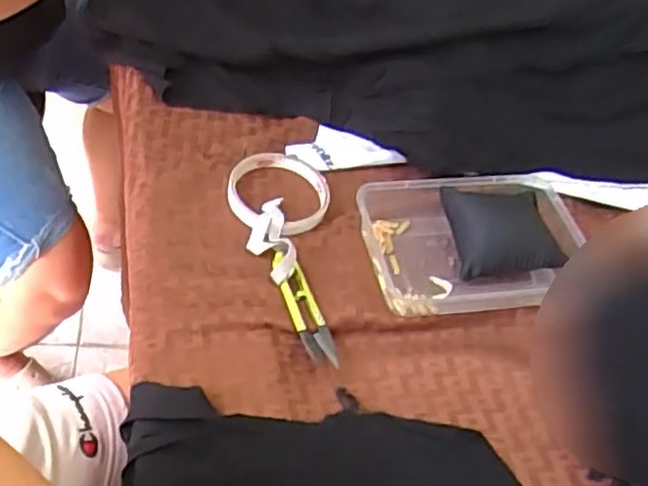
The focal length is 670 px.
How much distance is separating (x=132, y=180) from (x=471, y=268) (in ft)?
0.939

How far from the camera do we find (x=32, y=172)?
2.491 feet

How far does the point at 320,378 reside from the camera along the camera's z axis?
490mm

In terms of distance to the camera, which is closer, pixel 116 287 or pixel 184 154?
pixel 184 154

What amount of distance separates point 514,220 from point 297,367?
0.677 feet

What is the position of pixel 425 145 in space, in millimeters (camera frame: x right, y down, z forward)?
(89, -87, 628)

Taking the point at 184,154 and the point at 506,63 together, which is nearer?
the point at 184,154

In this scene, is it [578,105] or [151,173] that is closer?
[151,173]

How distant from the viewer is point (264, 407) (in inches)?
17.76

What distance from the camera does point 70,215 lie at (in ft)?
2.590

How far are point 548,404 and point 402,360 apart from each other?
0.360 ft

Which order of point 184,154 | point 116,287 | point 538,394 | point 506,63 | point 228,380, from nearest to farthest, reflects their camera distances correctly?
point 228,380 < point 538,394 < point 184,154 < point 506,63 < point 116,287

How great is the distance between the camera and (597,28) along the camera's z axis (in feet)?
2.164

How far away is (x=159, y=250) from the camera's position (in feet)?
1.669

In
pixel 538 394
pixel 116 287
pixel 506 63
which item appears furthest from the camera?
pixel 116 287

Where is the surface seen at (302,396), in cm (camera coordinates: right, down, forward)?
(-1.5, 10.8, 46.8)

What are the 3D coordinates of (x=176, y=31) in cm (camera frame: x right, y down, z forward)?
(-14.5, -20.6, 66.0)

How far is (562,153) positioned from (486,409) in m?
0.274

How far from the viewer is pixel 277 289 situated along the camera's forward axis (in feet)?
1.670

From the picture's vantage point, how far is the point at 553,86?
65.3 centimetres

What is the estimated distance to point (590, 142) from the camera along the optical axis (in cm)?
65.6

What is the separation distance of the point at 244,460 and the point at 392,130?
33.5 cm

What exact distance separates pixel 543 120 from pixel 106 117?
68.4 centimetres
